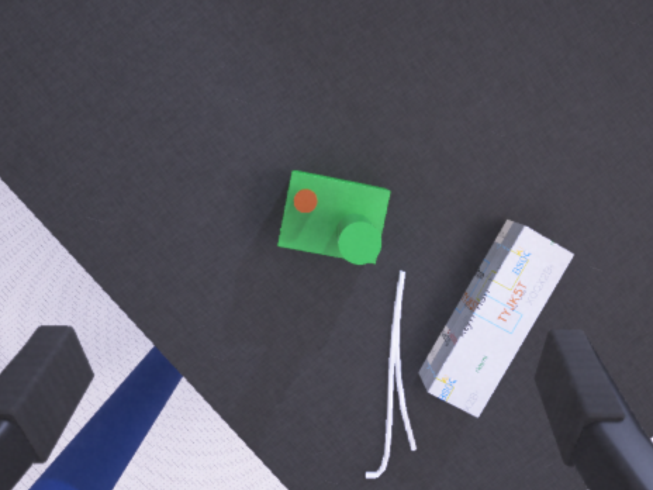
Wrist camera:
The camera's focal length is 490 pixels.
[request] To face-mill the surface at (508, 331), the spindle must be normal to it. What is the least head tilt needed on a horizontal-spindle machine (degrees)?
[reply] 90 deg.
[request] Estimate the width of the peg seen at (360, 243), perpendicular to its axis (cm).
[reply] 3.5 centimeters.
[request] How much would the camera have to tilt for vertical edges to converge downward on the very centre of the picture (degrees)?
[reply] 10 deg.
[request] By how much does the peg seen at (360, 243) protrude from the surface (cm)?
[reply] 5.9 centimeters.
